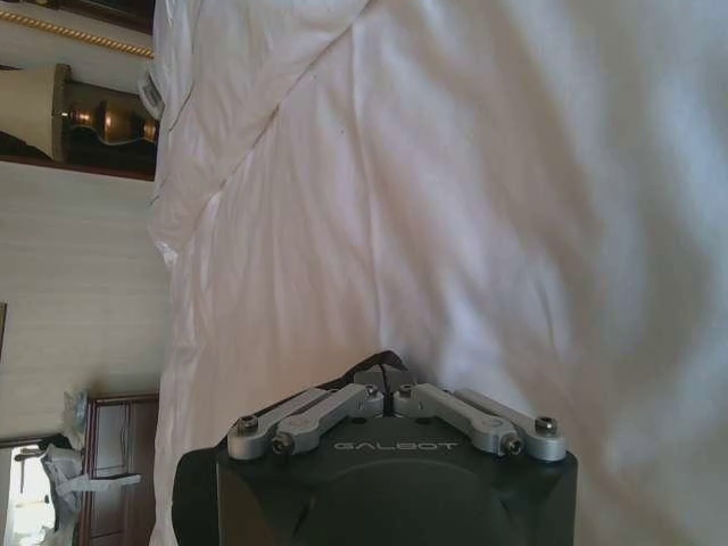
Determine whether pixel (487,33) is located at a distance greater than 0.11 m from the camera. Reply YES or NO. YES
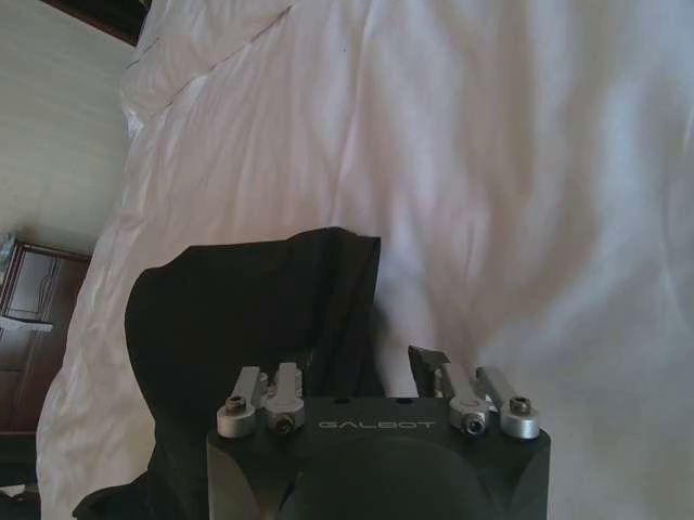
Determine whether pixel (29,96) is located at a distance greater than 1 m from the camera. Reply YES or NO. YES
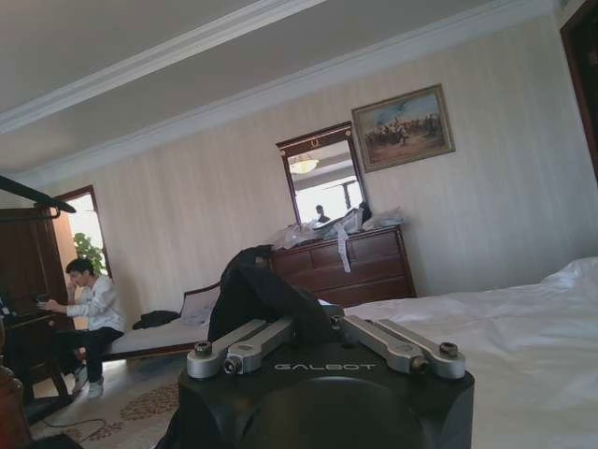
Determine whether pixel (462,89) is located at a distance greater than 4 m from the camera. Reply YES or NO. NO
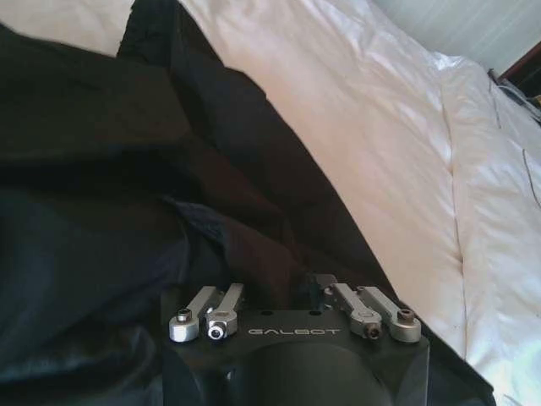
Determine whether pixel (407,184) is located at a distance greater than 1 m from the camera. Reply YES or NO. NO
